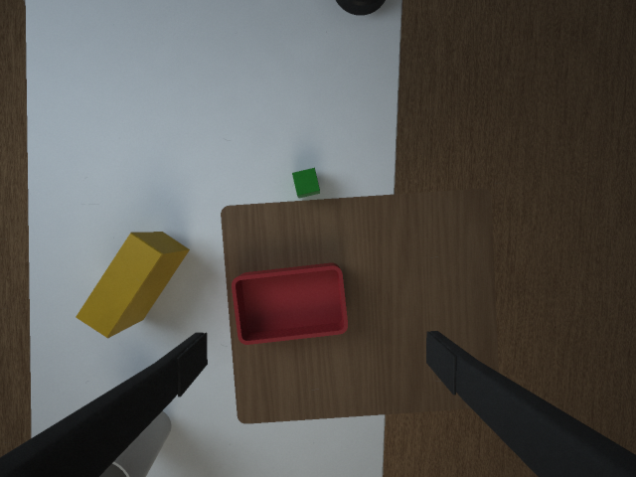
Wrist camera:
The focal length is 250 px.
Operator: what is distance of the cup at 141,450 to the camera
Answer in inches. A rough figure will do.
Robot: 13 in
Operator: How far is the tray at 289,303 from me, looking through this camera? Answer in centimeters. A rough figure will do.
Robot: 40 cm
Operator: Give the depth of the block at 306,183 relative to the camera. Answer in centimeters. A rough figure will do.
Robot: 37 cm
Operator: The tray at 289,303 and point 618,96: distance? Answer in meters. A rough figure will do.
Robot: 1.94 m
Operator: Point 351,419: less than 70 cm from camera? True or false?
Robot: true
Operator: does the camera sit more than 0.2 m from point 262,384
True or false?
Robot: true
